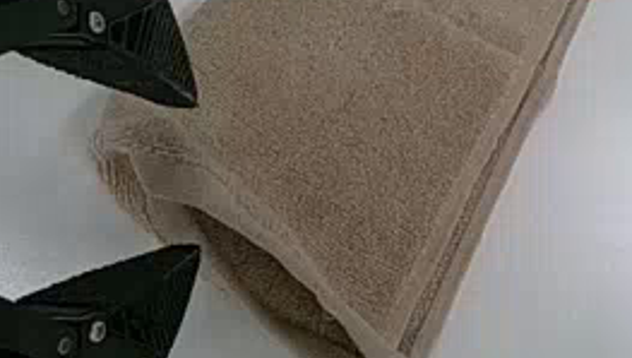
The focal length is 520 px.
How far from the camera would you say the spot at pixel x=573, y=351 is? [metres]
0.305 m
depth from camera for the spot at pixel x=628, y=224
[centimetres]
33.0 cm
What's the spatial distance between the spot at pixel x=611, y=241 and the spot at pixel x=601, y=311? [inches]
1.9 in
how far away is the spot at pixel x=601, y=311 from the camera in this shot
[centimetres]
31.3 cm
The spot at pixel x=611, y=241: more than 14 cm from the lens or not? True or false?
true
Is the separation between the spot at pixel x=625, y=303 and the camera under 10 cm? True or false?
false
